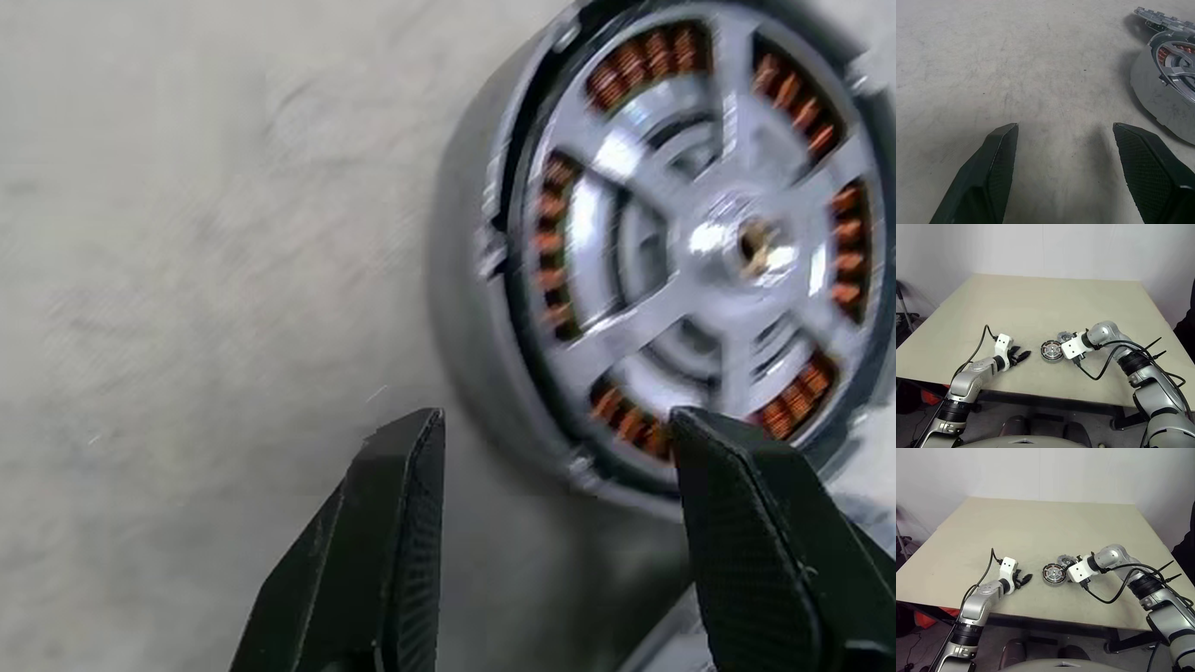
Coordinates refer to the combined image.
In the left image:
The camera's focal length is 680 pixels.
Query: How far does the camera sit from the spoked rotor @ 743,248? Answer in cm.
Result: 11.6 cm
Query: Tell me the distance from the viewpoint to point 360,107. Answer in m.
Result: 0.111 m
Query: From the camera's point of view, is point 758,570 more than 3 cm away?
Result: yes
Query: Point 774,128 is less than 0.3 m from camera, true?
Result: yes
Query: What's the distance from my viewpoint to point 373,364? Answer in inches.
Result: 4.4 in
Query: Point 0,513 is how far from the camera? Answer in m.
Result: 0.093 m
